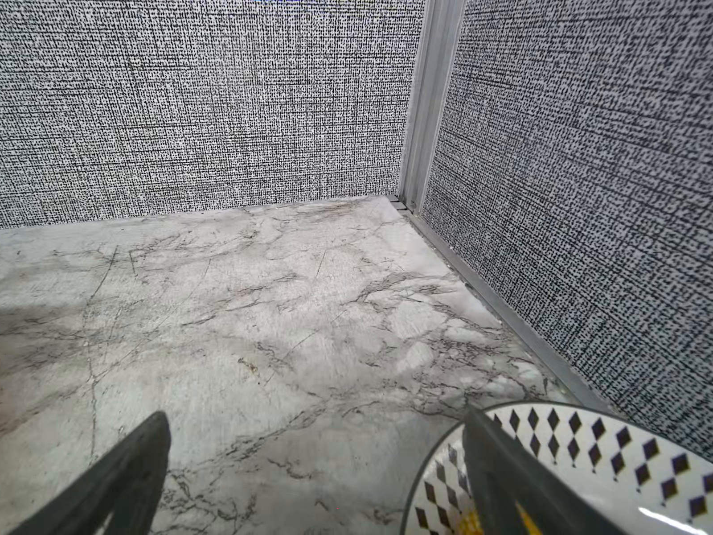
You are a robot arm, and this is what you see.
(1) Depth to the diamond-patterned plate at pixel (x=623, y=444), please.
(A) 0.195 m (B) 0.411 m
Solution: A
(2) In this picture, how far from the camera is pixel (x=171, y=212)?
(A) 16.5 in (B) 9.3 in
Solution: A
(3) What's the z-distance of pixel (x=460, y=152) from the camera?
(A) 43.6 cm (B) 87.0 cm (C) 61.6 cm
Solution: A
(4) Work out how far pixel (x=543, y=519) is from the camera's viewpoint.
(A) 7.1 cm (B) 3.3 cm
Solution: A
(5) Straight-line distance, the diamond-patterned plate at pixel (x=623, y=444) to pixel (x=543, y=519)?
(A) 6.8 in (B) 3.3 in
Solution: A
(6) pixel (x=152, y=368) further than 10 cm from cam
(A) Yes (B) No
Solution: A
